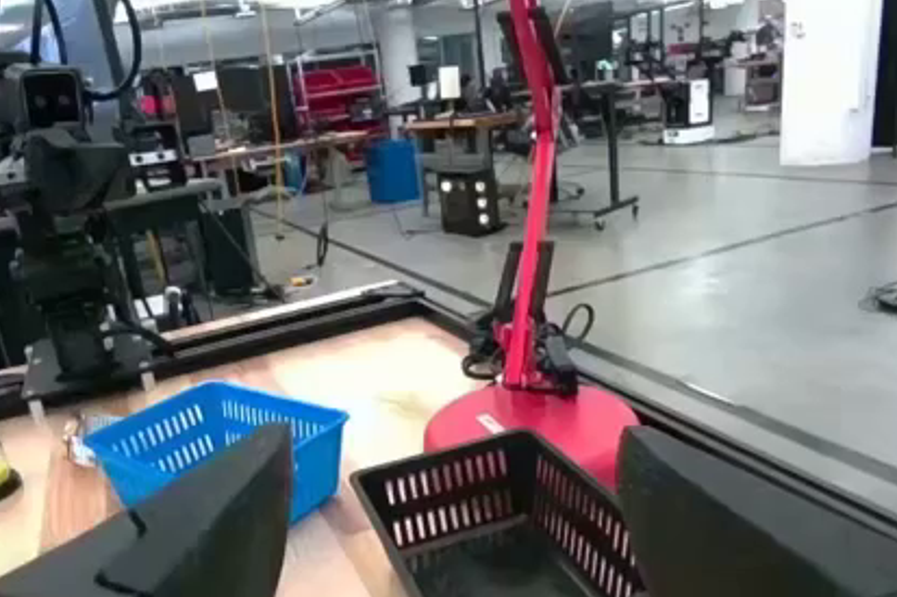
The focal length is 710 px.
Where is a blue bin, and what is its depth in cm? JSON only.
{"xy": [392, 157], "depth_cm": 552.0}
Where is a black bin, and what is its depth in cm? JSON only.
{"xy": [498, 522], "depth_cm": 41.7}
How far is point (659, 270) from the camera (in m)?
3.967
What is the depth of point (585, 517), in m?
0.363
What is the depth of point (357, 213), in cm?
564.5
